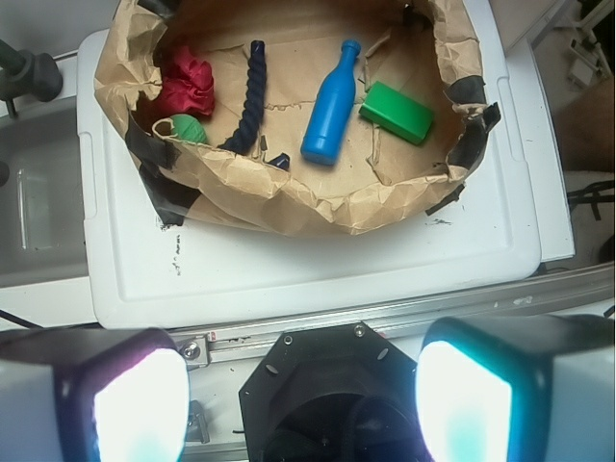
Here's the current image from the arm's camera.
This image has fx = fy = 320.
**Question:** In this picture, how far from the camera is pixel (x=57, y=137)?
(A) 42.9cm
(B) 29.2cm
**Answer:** (B)

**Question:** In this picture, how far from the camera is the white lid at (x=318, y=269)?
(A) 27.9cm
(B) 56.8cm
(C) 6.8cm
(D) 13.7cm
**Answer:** (A)

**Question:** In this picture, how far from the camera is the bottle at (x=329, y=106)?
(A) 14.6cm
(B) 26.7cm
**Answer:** (B)

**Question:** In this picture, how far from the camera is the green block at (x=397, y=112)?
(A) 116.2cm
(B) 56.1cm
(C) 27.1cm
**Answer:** (C)

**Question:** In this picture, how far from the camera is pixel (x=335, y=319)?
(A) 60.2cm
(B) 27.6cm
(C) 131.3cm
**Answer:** (B)

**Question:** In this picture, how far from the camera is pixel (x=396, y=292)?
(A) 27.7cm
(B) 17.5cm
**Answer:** (A)

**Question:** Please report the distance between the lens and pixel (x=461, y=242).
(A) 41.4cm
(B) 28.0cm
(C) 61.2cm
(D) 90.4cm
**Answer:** (B)

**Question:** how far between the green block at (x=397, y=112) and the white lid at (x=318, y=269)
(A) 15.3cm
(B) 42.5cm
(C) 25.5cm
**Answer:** (A)

